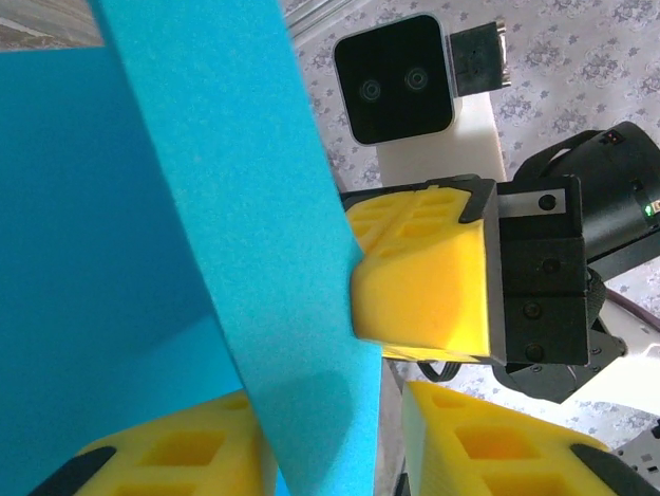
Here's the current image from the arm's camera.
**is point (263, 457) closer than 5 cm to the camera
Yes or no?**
no

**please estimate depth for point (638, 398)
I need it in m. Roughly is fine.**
The camera is 0.28 m from point (638, 398).

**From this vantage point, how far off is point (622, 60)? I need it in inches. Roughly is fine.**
That's 24 in.

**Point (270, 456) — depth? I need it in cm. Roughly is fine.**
I'd say 7 cm.

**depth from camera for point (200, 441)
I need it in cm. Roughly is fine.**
Point (200, 441) sits about 7 cm away.

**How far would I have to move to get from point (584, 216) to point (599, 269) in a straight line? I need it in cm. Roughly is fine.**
roughly 4 cm

